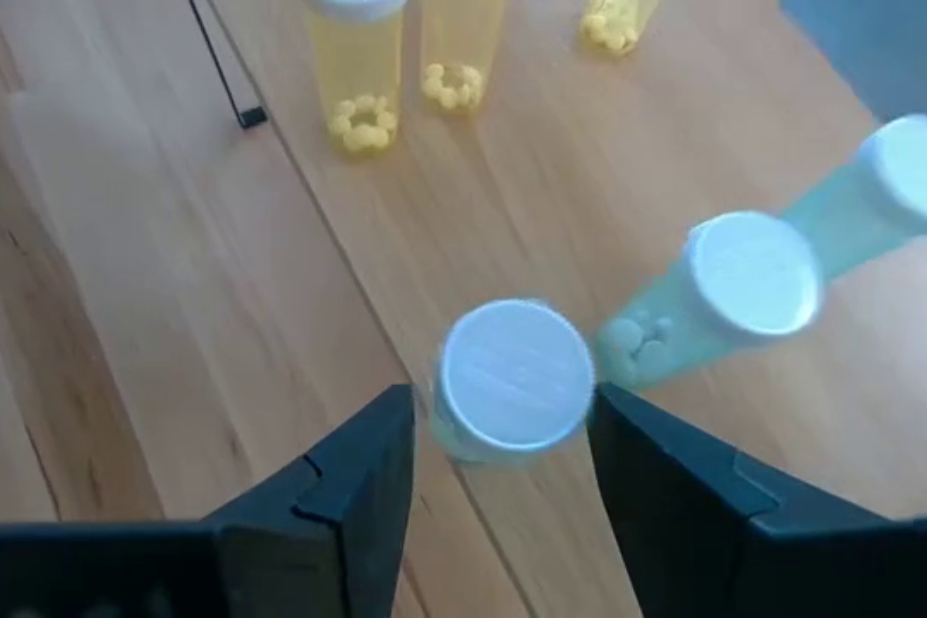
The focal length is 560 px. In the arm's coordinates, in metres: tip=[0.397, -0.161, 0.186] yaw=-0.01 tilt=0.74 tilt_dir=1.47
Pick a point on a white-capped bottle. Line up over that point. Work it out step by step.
White-capped bottle: at (512, 383)
Spot straight below the gripper: (511, 403)
Gap right in the picture ≈ -0.003 m
Gap up in the picture ≈ 0.000 m
Picture right, in the arm's axes = (cos(yaw), sin(yaw)) = (cos(-0.01), sin(-0.01)) = (1.000, -0.010)
Picture up, in the arm's axes = (-sin(yaw), cos(yaw)) = (0.010, 1.000)
Move = gap right × picture right + gap up × picture up = -0.003 × (1.000, -0.010) + 0.000 × (0.010, 1.000) = (-0.003, 0.000) m
New position = tip + move = (0.397, -0.161) + (-0.003, 0.000) = (0.394, -0.161) m
Distance to move = √((-0.003)² + 0.000²) = 0.003 m
Lined up already (within 0.02 m)? 0.003 < 0.02, so yes
